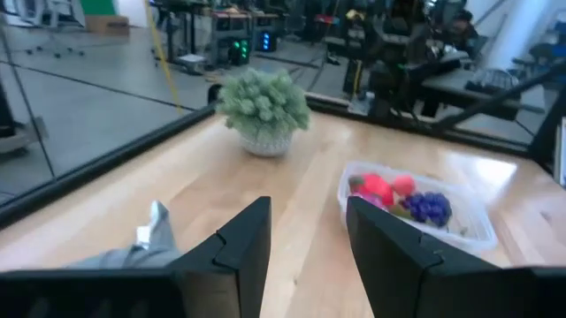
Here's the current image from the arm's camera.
The spot at (286,48) lies at roughly 4.50 meters from the camera.
The estimated depth of the spot at (224,100) from the camera is 0.46 meters.
The distance from the spot at (224,100) to the spot at (432,97) is 0.88 meters.
Between the spot at (432,97) and the spot at (139,105), the one more in the foreground is the spot at (432,97).
The camera sees the spot at (101,18) at a depth of 4.76 meters.
From the viewpoint of this photo, the spot at (325,86) is 3.29 meters away.
